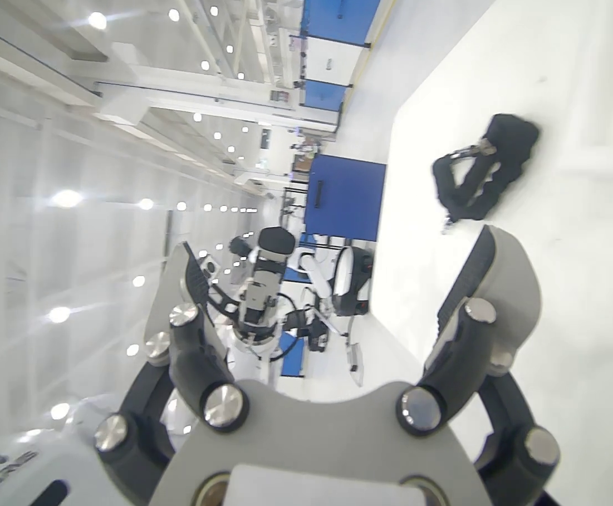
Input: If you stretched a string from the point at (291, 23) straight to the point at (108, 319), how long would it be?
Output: 19.8 feet.
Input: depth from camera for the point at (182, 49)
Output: 13.9 feet.
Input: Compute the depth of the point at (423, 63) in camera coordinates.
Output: 6.6 feet.
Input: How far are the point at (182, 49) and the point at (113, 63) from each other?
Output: 5.5 feet.
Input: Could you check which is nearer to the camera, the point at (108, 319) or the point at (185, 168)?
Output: The point at (108, 319).
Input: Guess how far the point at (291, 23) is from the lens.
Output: 15.3 feet.
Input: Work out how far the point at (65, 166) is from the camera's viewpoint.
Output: 9.8 feet.
